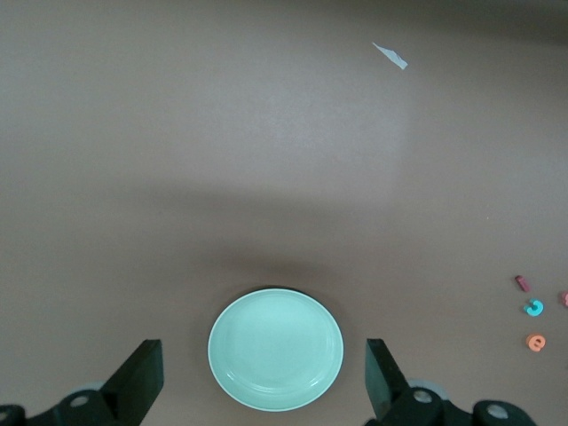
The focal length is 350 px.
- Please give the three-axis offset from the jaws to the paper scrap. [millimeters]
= right: 146, then up: 253, then forward: 315
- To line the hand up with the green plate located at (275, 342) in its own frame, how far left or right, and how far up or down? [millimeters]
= left: 7, then down: 159
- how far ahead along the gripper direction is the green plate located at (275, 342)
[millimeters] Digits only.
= 344
